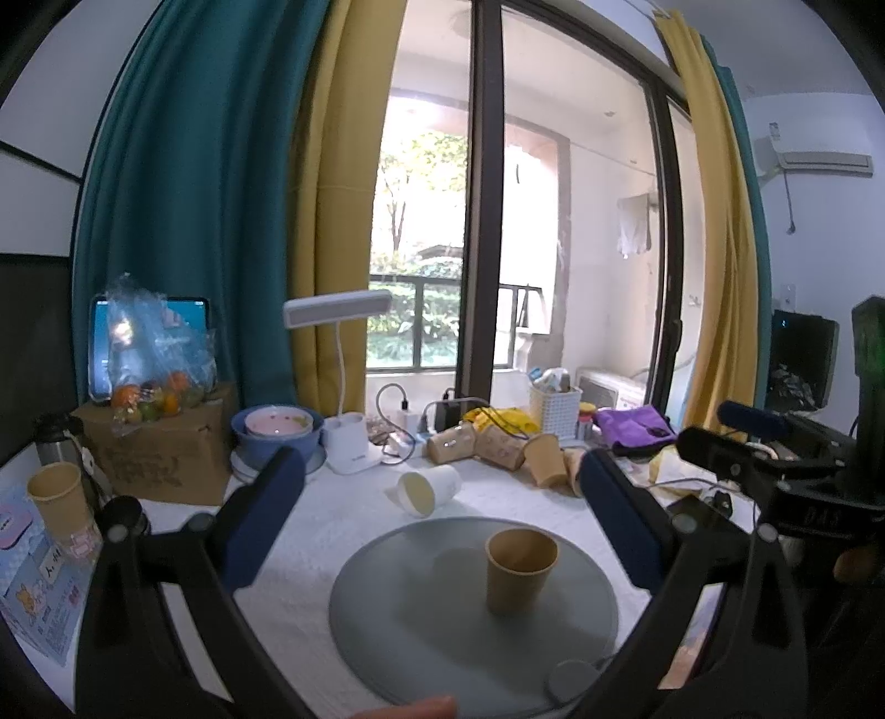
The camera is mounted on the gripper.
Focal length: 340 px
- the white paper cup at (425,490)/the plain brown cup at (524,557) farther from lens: white paper cup
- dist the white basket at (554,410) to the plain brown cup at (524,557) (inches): 17.1
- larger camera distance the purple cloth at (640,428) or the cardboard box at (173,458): purple cloth
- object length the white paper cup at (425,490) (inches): 3.9
